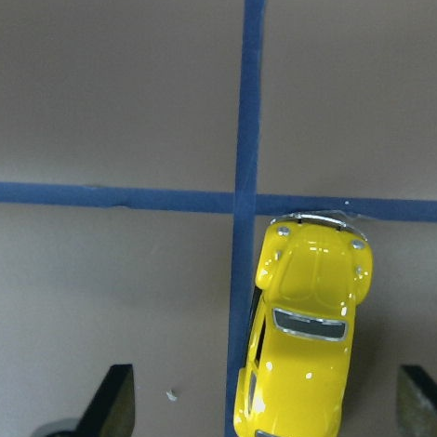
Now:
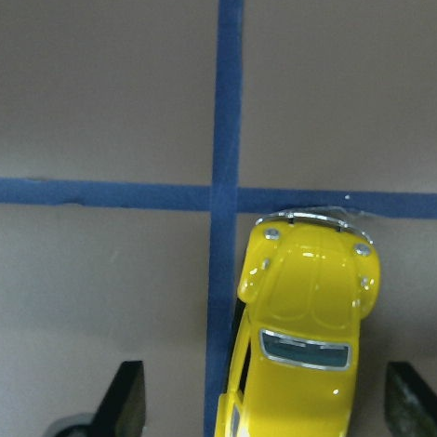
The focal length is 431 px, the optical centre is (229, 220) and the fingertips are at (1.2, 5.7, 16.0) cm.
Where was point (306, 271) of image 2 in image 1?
[310, 262]
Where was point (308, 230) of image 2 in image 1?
[313, 228]
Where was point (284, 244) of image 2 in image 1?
[293, 240]
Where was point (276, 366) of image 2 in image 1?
[285, 336]
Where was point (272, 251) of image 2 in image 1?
[283, 245]
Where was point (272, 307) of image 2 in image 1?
[283, 290]
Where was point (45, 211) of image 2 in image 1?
[99, 213]
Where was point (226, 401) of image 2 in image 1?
[245, 371]
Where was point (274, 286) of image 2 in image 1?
[284, 274]
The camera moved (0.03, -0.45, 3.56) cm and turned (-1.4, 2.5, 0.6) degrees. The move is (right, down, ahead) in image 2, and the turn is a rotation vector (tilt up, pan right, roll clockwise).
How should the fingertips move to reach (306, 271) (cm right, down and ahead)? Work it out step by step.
Match in image 1: (310, 262)
Lens distortion: small
With the camera's turn undone = (310, 262) rotated by (1.4, -2.5, -0.6) degrees = (291, 250)
Disparity in y = 250 - 271 = -21 px
Pixels from centre = 250 - 220 = 30 px
Depth = (focal length * move down - pixels from centre * move ahead) / disparity = (431 * (-0.45) - 30 * 3.56) / (-21) = (-193.95 - 106.8) / (-21) = -300.75 / (-21) = 14.3 cm
Right of the camera = (x - centre x) * depth / focal length = (306 - 229) * 14.3 / 431 = 2.6 cm
Down from the camera = (y - centre y) * depth / focal length = (271 - 220) * 14.3 / 431 = 1.7 cm
From the fingertips = (right, down, depth) - fingertips = (2.6, 1.7, 14.3) - (1.2, 5.7, 16.0) = (1.4, -4.0, -1.7) cm
Between the fingers? no
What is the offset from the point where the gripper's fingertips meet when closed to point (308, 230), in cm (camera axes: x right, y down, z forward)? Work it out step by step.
Match in image 1: (313, 228)
Lens distortion: small
With the camera's turn undone = (313, 228) rotated by (1.4, -2.5, -0.6) degrees = (294, 217)
Disparity in x = 294 - 308 = -14 px
Pixels from centre = 294 - 229 = 65 px
Depth = (focal length * move right - pixels from centre * move ahead) / disparity = (431 * 0.03 - 65 * 3.56) / (-14) = (12.93 - 231.4) / (-14) = -218.47 / (-14) = 15.6 cm
Right of the camera = (x - centre x) * depth / focal length = (308 - 229) * 15.6 / 431 = 2.9 cm
Down from the camera = (y - centre y) * depth / focal length = (230 - 220) * 15.6 / 431 = 0.4 cm
From the fingertips = (right, down, depth) - fingertips = (2.9, 0.4, 15.6) - (1.2, 5.7, 16.0) = (1.7, -5.3, -0.4) cm
Between the fingers? no
